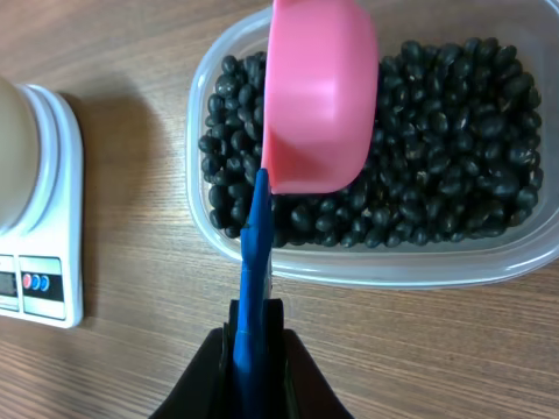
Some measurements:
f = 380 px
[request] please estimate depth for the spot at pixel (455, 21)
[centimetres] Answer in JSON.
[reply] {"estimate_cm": 20.0}
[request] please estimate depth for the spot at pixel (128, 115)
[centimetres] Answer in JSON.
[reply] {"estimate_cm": 30.7}
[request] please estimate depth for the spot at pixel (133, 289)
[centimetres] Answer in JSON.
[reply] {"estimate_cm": 29.5}
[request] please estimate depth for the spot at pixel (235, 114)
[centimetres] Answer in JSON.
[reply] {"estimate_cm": 17.4}
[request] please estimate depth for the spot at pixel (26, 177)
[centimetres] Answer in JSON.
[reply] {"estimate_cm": 28.0}
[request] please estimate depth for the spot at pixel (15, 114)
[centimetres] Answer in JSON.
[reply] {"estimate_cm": 27.0}
